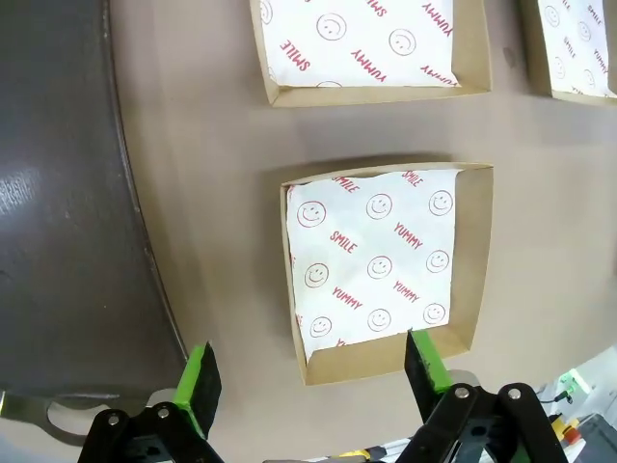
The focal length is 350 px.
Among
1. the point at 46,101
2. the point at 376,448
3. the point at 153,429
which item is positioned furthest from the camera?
the point at 376,448

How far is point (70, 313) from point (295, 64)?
0.235 meters

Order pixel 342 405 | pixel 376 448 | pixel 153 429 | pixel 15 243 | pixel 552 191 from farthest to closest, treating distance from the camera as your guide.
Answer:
pixel 376 448, pixel 342 405, pixel 552 191, pixel 15 243, pixel 153 429

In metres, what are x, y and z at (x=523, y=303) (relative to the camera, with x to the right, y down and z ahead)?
(0.196, 0.062, 0.272)

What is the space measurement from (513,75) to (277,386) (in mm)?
298

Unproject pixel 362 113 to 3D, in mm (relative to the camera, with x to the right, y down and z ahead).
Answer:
(33, -74, 200)

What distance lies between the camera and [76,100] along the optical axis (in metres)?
0.169

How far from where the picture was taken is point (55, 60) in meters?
0.157

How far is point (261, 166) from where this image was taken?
0.204m

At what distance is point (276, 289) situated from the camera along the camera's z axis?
233 millimetres

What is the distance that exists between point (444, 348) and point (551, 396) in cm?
54.8

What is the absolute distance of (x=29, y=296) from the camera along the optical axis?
0.206 m

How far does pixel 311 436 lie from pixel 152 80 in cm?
31.8

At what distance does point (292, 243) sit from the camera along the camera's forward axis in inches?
8.75

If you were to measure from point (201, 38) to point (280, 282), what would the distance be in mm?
162

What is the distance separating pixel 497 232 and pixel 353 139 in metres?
0.137

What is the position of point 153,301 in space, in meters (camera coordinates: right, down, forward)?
(-0.106, 0.045, 0.221)

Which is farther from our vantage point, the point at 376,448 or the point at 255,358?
the point at 376,448

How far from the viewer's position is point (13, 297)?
20.5cm

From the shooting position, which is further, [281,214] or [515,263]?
[515,263]

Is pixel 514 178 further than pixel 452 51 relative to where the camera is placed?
Yes

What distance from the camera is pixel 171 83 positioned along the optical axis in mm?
179

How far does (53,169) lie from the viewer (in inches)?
7.09
